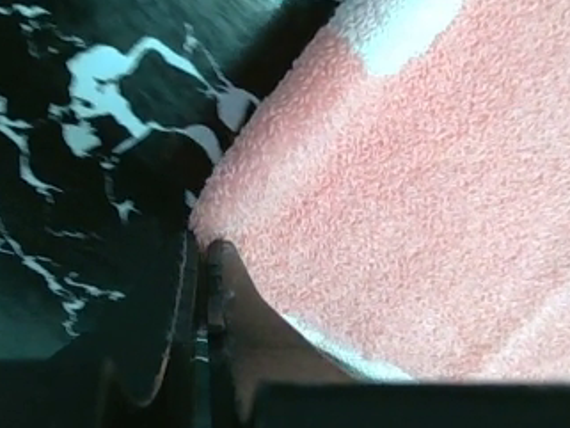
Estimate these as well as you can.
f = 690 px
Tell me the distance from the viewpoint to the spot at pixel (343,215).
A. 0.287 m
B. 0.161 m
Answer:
B.
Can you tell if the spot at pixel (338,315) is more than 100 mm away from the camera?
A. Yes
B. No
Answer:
A.
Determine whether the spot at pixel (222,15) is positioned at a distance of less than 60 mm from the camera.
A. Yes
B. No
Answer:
B.
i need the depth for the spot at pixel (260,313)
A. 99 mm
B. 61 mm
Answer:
A.
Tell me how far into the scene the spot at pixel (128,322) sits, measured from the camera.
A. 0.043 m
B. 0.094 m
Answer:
B.
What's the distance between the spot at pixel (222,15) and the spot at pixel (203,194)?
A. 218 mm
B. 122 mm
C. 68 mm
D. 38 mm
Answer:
D.
